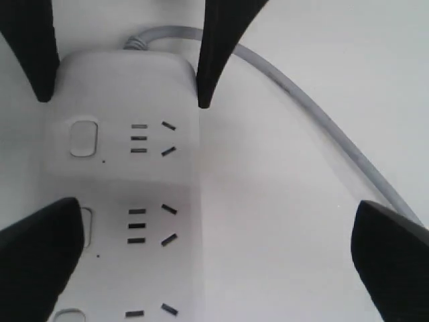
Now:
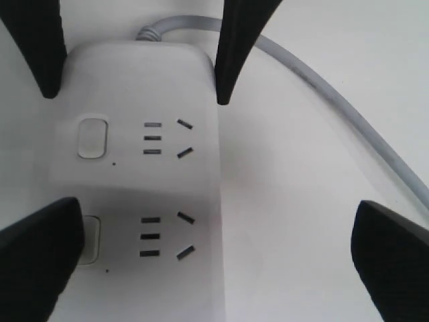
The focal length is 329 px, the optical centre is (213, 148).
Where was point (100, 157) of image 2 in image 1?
[91, 155]
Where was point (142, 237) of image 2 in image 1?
[129, 227]
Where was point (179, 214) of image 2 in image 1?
[163, 206]
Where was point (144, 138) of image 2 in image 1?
[131, 138]
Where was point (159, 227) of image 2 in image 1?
[144, 217]
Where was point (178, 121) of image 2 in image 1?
[163, 123]
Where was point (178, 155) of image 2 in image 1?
[162, 154]
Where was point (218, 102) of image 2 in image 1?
[199, 106]
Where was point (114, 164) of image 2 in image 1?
[103, 161]
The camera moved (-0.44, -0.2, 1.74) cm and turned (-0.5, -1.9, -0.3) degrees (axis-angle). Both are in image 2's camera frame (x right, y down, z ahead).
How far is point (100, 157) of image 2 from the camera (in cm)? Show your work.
In image 1: (91, 155)
Lens distortion: small
Corrected for the turn = (91, 155) rotated by (0.5, 1.9, 0.3) degrees = (103, 151)
Parallax in y = 151 - 157 = -6 px, too small to triangulate
Depth by eye: about 14.4 cm
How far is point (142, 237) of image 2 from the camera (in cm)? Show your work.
In image 1: (129, 227)
Lens distortion: small
Corrected for the turn = (129, 227) rotated by (0.5, 1.9, 0.3) degrees = (140, 223)
Parallax in y = 223 - 237 = -14 px
Pixels from centre = 223 - 148 = 75 px
Depth = (focal length * move down - pixels from centre * move ahead) / parallax = (329 * (-0.2) - 75 * 1.74) / (-14) = (-65.8 - 130.5) / (-14) = -196.3 / (-14) = 14.0 cm
